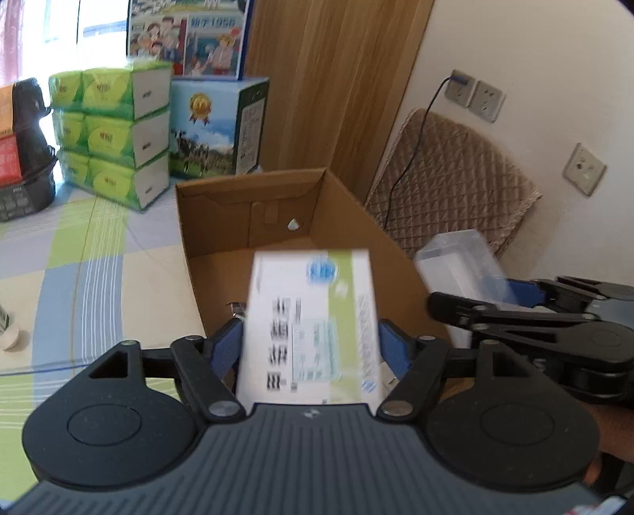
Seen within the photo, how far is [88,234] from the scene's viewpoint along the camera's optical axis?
0.39 m

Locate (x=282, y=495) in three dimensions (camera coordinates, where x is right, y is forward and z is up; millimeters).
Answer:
(-5, 37, -41)

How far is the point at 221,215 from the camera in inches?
14.96

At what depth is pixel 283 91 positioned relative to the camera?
615 millimetres

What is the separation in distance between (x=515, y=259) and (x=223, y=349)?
731 mm

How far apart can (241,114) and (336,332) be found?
0.43m

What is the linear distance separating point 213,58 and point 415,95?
1.974 feet

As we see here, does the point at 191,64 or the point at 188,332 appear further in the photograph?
the point at 191,64

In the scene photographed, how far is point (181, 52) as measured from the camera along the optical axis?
1.269 ft

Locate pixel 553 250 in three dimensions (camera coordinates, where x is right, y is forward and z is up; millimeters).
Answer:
(554, 509, 2)

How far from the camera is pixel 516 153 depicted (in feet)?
1.78

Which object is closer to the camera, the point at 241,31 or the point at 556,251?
the point at 241,31

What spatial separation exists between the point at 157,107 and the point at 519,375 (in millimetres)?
516

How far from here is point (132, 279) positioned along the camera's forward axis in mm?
360

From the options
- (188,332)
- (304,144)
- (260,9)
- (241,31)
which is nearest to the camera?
(188,332)

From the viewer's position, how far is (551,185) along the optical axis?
48.4cm

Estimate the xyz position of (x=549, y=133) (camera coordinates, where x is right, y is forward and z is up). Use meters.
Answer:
(0.524, 0.455, 0.261)

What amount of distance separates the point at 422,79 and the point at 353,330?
33.32 inches

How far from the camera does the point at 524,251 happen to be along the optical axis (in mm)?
581

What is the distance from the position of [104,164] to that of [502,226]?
31.44 inches

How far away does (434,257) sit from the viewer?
199 mm

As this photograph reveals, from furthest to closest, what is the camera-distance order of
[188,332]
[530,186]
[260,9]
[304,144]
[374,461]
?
[304,144]
[530,186]
[260,9]
[188,332]
[374,461]

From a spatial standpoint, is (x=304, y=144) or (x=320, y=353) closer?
(x=320, y=353)
